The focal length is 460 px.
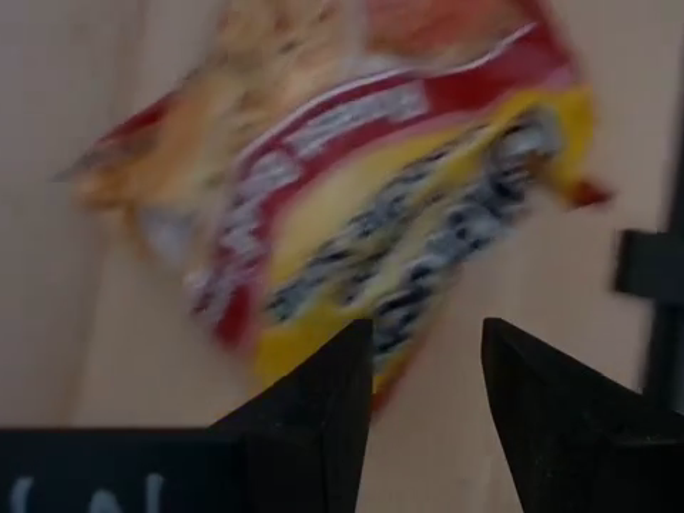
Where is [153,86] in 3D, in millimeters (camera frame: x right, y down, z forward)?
(-56, -51, 144)

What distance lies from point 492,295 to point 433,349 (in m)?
0.028

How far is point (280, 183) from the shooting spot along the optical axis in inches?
4.14

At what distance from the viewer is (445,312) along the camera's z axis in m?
0.157

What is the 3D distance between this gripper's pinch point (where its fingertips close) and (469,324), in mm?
56

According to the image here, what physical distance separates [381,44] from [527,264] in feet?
0.318

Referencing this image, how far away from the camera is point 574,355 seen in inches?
6.47

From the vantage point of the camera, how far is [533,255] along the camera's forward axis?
161 millimetres

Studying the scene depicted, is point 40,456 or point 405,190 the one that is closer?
point 40,456

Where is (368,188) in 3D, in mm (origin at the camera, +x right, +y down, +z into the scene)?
(6, -15, 102)

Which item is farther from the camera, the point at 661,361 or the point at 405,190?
the point at 661,361

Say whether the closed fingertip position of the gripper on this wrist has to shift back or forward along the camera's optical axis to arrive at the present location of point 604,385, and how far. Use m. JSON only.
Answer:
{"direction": "back", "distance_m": 0.041}

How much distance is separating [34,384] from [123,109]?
0.275 feet

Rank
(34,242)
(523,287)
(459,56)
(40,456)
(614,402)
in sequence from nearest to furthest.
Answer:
(40,456) → (614,402) → (459,56) → (34,242) → (523,287)

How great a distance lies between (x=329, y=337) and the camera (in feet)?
0.365

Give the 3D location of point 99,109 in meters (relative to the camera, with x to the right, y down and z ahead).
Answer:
(-0.070, -0.043, 0.142)

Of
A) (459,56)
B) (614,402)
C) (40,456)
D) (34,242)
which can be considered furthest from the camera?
(34,242)

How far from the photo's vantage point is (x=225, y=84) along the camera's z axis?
4.40 inches

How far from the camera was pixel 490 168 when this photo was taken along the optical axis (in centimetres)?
10.2

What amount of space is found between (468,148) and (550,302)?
0.292 ft

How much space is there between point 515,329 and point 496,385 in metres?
0.012

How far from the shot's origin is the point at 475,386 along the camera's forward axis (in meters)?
0.159

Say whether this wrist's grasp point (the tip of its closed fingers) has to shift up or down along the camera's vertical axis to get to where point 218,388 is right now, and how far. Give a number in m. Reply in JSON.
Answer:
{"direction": "down", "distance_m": 0.021}

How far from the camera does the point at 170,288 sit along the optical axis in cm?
14.5

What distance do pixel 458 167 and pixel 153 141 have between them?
0.076 metres

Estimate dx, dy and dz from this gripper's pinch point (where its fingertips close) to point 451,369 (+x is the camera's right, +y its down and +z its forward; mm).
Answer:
(16, 20, 50)

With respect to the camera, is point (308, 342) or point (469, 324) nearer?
point (308, 342)
